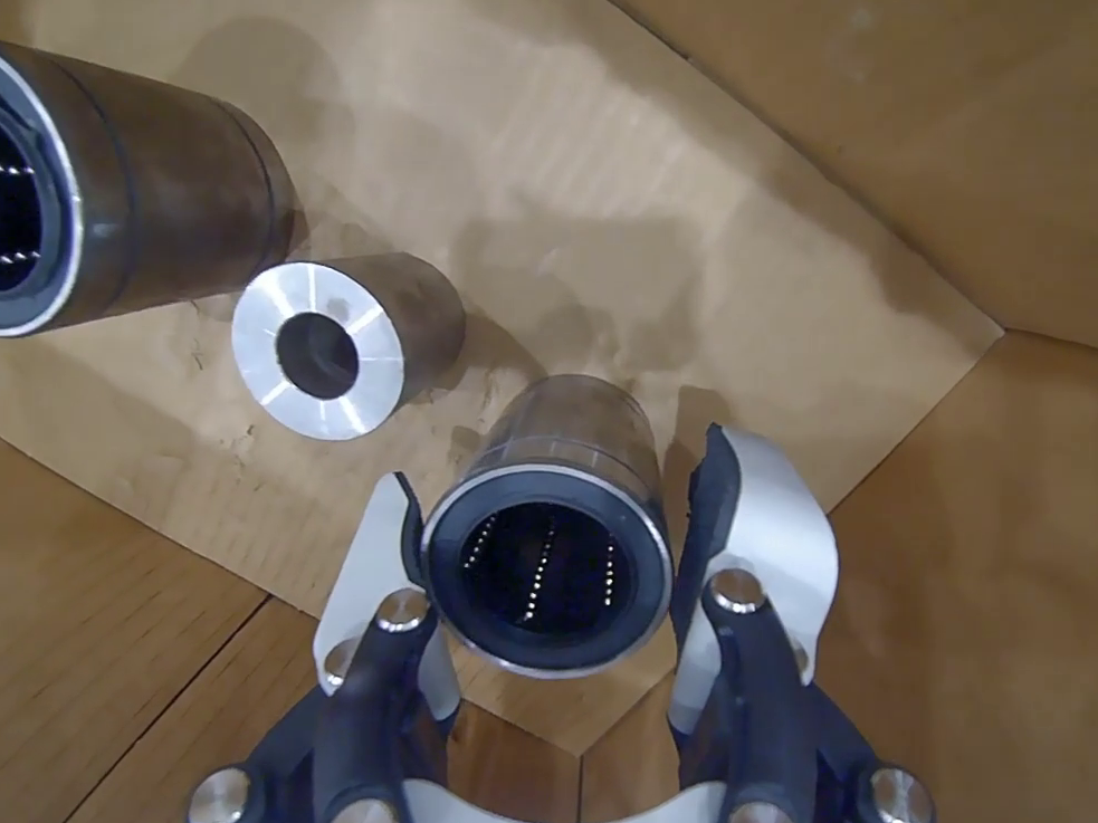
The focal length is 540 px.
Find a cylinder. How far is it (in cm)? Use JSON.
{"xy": [57, 190], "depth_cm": 8.2}
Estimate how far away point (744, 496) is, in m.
0.088
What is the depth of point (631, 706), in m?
0.210
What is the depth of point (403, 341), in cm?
11.1
